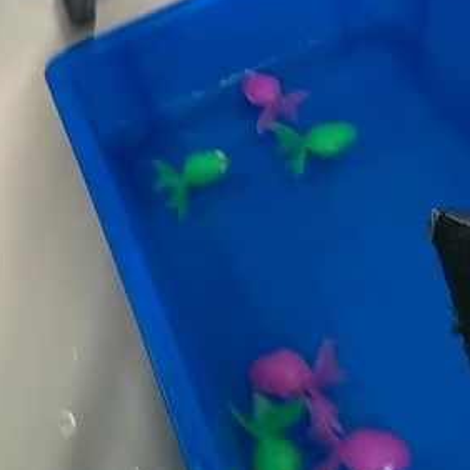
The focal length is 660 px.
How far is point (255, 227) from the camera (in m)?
0.305
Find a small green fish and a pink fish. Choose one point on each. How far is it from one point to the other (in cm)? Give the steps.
Small green fish: at (275, 459), depth: about 22.6 cm
Pink fish: at (375, 457), depth: about 21.9 cm
Offset in the image plane: about 3.3 cm
Depth offset = 22.6 - 21.9 = 0.7 cm
Total distance = sqrt(offset in the image plane^2 + depth offset^2) = sqrt(3.3^2 + 0.7^2) = 3.4 cm
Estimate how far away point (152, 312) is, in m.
0.217
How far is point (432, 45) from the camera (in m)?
0.335
